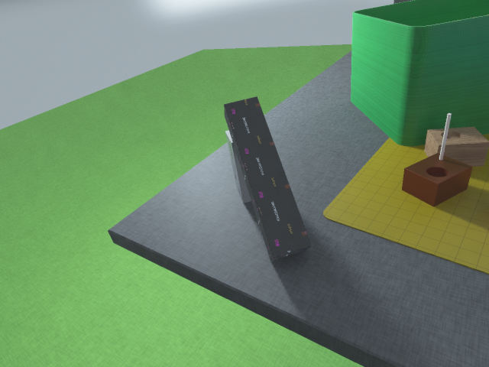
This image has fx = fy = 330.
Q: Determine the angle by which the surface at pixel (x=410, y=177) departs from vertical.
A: 0°
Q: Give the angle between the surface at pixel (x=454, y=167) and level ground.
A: 0°
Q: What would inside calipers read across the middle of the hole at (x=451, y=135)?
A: 3 cm
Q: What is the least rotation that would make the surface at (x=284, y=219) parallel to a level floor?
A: 39°
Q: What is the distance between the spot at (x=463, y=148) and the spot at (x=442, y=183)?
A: 10 cm
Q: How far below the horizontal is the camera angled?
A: 32°
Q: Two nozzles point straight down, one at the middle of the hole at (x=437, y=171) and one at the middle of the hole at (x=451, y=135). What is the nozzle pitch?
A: 11 cm
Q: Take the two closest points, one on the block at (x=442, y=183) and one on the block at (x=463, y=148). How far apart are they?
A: 2 cm
